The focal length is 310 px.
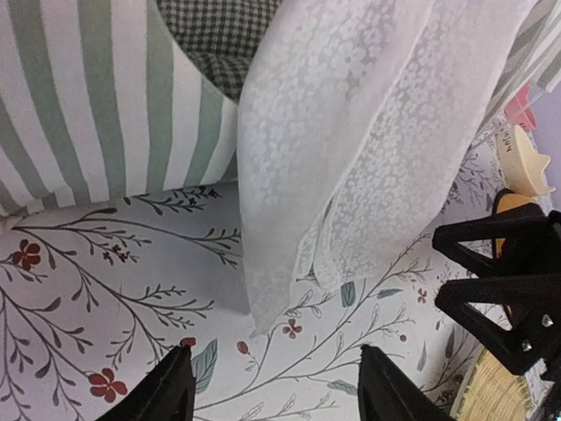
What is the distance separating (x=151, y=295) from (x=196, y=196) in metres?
0.061

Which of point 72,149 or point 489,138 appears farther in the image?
point 489,138

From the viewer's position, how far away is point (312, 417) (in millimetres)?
169

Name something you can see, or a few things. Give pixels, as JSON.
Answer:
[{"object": "lace curtain", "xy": [352, 143]}]

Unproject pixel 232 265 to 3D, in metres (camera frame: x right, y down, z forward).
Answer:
(-0.027, 0.031, 0.173)

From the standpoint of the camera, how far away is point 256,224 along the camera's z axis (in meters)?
0.127

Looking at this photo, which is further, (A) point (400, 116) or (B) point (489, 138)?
(B) point (489, 138)

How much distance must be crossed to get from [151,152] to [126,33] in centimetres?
5.1

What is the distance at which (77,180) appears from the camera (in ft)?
0.358

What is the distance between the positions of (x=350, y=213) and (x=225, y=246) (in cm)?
7.1

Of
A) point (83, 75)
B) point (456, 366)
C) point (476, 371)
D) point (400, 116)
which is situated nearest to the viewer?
point (83, 75)

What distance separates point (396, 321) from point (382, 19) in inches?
8.19

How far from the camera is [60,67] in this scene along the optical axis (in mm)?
63

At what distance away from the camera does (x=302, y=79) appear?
92 millimetres

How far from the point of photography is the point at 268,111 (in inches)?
3.89

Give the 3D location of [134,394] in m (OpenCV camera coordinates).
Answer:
(-0.036, 0.045, 0.063)

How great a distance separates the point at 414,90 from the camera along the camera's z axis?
0.114 meters

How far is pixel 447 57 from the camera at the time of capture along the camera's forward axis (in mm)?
105
